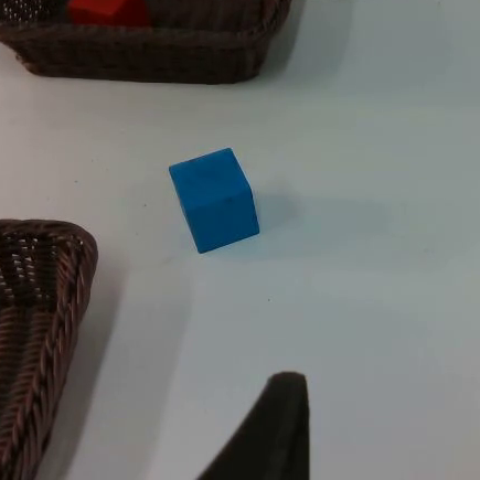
1. To stack the blue cube at pixel [214, 193] on top of the red cube at pixel [109, 0], which way across the picture must the blue cube at pixel [214, 193] be moved, right or left?
Options: left | right
left
2. If the red cube at pixel [109, 0] started tipping sideways toward the blue cube at pixel [214, 193], which side of the red cube at pixel [109, 0], right or left as the camera sees it, would need a brace?
Options: left | right
right
